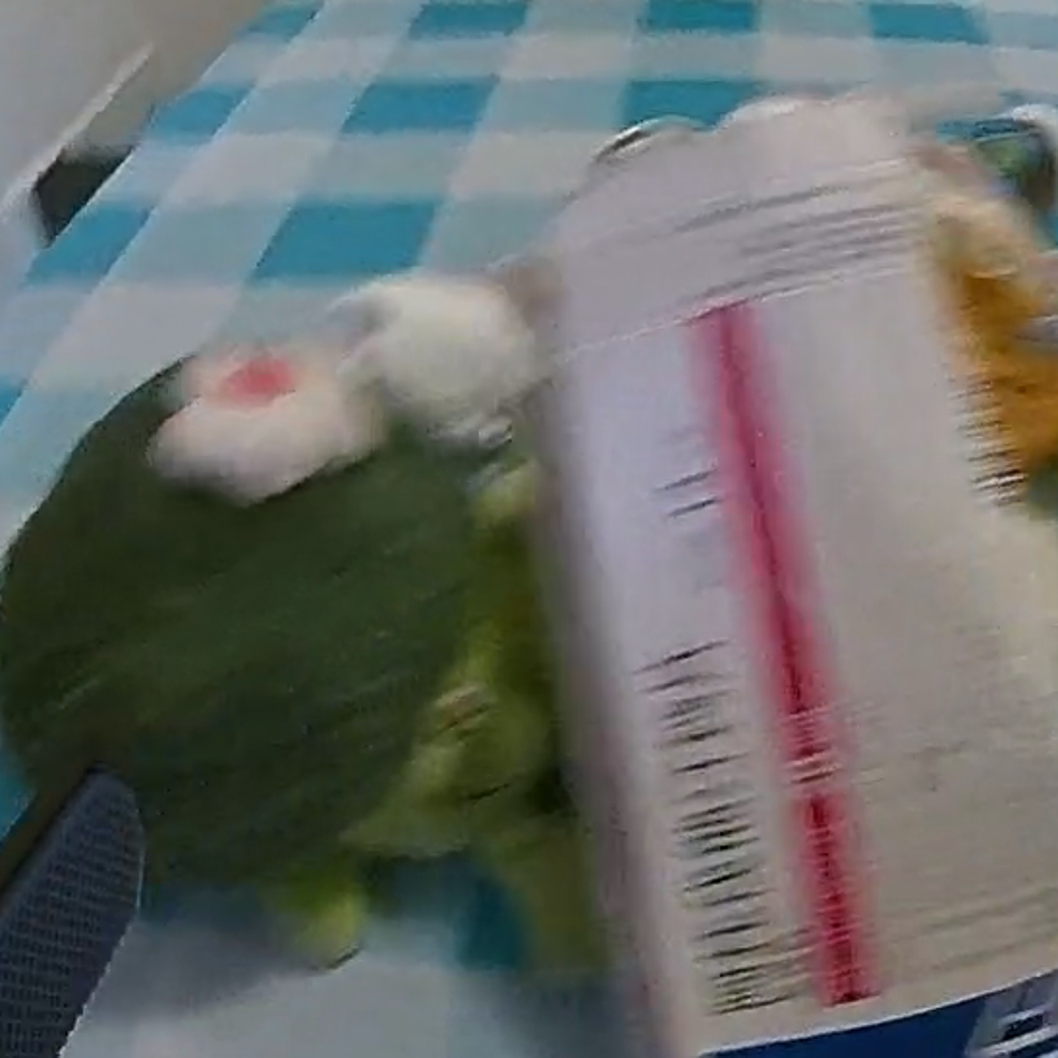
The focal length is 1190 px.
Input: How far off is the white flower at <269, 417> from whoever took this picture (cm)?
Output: 16.4 cm.
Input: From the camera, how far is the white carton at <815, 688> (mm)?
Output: About 165 mm from the camera.
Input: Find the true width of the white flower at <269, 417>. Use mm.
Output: About 32 mm.
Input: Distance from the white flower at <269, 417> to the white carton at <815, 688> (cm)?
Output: roughly 8.6 cm
